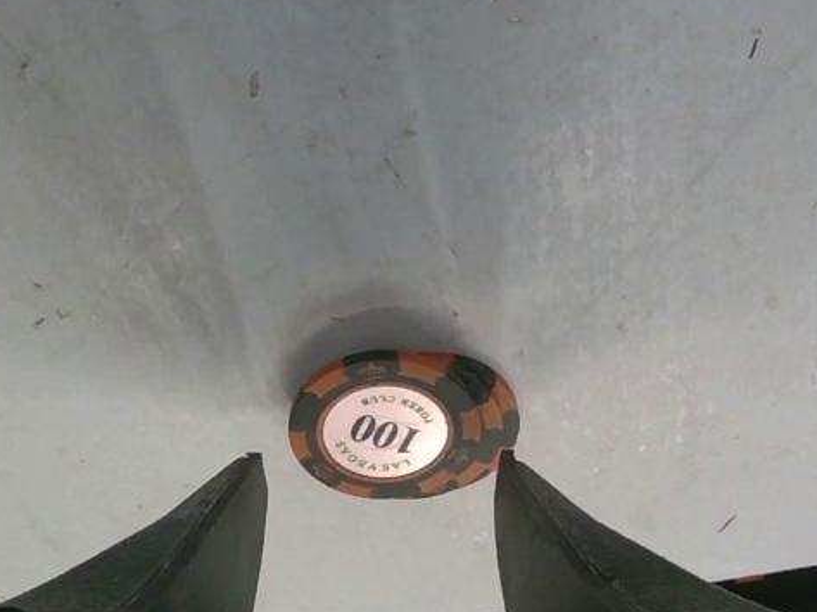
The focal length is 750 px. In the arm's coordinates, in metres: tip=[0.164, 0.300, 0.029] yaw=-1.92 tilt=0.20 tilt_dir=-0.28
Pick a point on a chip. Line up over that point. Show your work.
Chip: pixel (403, 417)
Where the gripper would land: (378, 456)
Offset right in the picture ≈ 0.005 m
Offset up in the picture ≈ 0.008 m
Picture right, in the arm's axes = (cos(yaw), sin(yaw)) = (cos(-1.92), sin(-1.92)) = (-0.342, -0.940)
Picture up, in the arm's axes = (-sin(yaw), cos(yaw)) = (0.940, -0.342)
Move = offset right · picture right + offset up · picture up = 0.005 · (-0.342, -0.940) + 0.008 · (0.940, -0.342) = (0.006, -0.007) m
Target = tip + move = (0.164, 0.300) + (0.006, -0.007) = (0.170, 0.293) m
Length of the move = √(0.006² + (-0.007)²) = 0.009 m
Lined up to begin with (within 0.02 m)? 0.009 < 0.02, so yes
